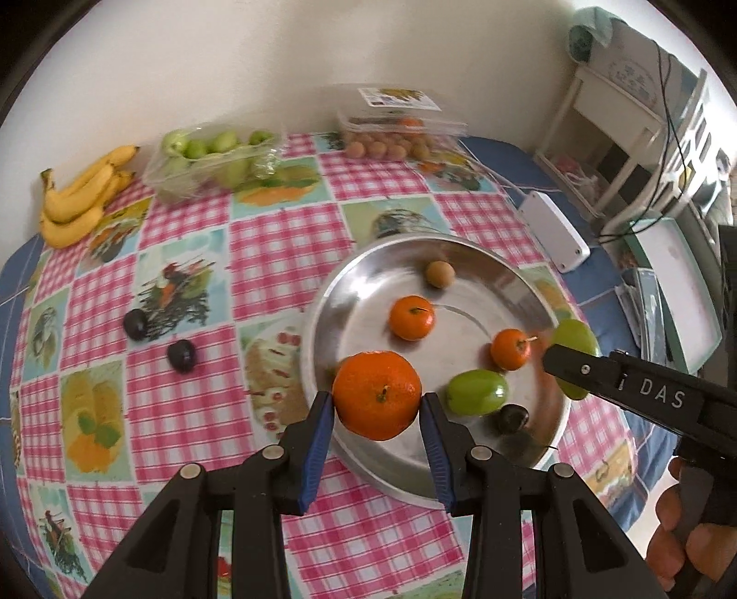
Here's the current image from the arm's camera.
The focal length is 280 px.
which of point (474,318) and point (189,486) does the camera see from farther away
Answer: point (474,318)
How much is the distance from point (220,222) to point (474,318)?
Answer: 289 mm
How far into the scene is point (422,207), counting from the camera?
Answer: 319 mm
Order point (220,222) and point (257,442) by distance to the camera: which is closest?
Answer: point (257,442)
Tell me how far it is between point (567,317) and point (189,486).
Answer: 367 mm
